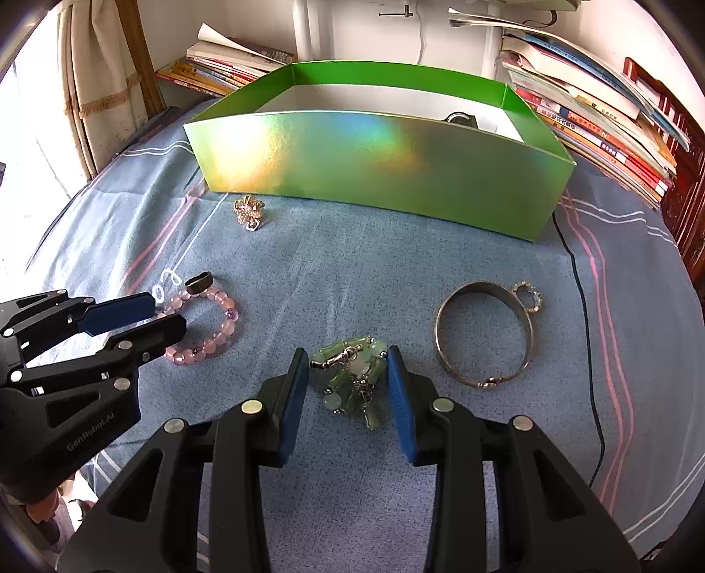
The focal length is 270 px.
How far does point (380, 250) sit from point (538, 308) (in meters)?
0.106

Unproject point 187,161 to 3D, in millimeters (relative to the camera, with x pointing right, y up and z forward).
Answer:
(-195, 151, 262)

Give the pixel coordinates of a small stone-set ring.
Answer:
[527,296]

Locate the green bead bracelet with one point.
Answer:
(353, 384)

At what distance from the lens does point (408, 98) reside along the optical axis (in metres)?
0.268

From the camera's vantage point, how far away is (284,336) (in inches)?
5.48

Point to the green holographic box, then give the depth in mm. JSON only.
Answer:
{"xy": [375, 172], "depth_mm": 162}

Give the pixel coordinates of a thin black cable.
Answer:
(584, 305)

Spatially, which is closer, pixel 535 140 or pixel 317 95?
pixel 535 140

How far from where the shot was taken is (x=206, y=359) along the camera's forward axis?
13.2 cm

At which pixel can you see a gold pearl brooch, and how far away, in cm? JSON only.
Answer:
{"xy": [249, 212], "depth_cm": 17.8}

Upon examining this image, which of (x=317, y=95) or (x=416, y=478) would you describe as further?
(x=317, y=95)

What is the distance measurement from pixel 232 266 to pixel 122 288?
10.3 centimetres

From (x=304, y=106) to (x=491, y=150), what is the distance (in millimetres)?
284

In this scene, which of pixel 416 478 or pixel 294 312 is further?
pixel 294 312

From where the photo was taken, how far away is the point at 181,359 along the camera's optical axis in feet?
0.423

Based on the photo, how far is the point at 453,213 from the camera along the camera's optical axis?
171 millimetres

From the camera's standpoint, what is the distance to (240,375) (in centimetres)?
12.7

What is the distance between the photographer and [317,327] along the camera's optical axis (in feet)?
0.465

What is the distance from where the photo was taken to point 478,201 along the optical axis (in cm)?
15.5

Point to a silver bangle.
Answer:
[485,335]

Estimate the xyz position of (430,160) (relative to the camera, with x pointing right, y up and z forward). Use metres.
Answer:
(0.048, 0.074, 0.143)

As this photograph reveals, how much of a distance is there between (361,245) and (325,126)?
0.078 metres
